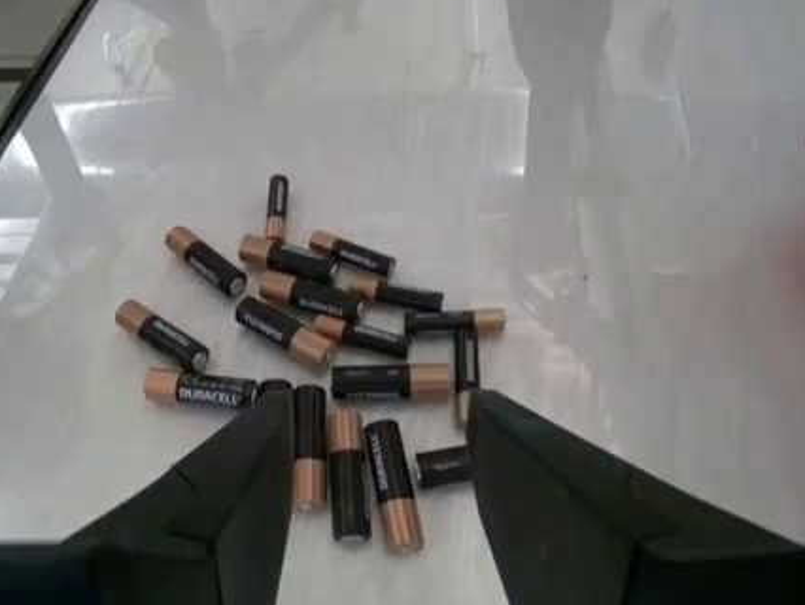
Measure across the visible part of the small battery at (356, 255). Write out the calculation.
Real size ≈ 4.4 cm
Endpoints: (310, 238), (393, 269)
Apparent size = √((393 − 310)² + (269 − 238)²) = 89 px
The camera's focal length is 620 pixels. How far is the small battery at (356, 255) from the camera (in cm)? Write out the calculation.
Depth = focal length × real size / apparent size = 620 × 4.4 / 89 = 30.7 cm
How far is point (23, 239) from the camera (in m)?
0.334
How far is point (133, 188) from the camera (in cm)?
34.6
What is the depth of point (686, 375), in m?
0.246
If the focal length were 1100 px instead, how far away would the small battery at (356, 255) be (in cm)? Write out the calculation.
Depth = focal length × real size / apparent size = 1100 × 4.4 / 89 = 54.4 cm
